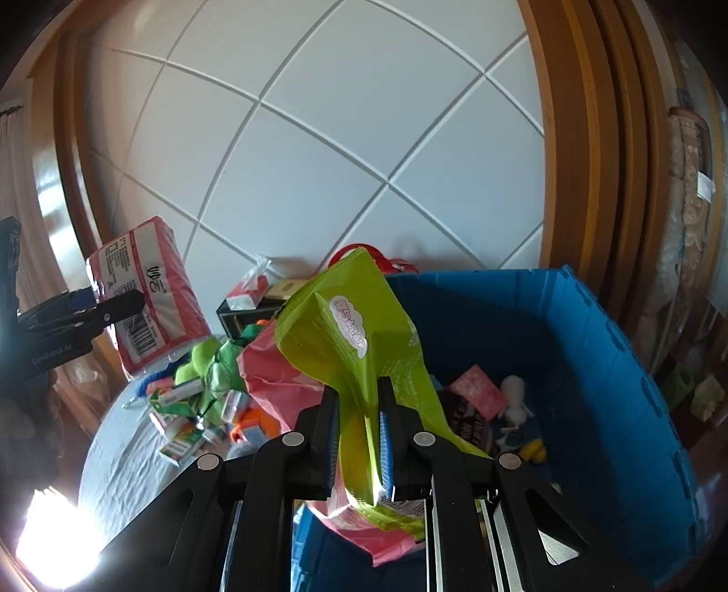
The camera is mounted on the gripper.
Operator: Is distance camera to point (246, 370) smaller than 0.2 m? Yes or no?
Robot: Yes
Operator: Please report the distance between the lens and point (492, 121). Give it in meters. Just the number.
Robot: 0.55
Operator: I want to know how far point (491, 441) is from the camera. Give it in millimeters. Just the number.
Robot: 420
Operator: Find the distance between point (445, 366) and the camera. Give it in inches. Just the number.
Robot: 24
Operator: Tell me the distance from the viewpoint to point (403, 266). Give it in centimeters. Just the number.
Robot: 70
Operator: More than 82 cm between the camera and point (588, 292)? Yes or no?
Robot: No
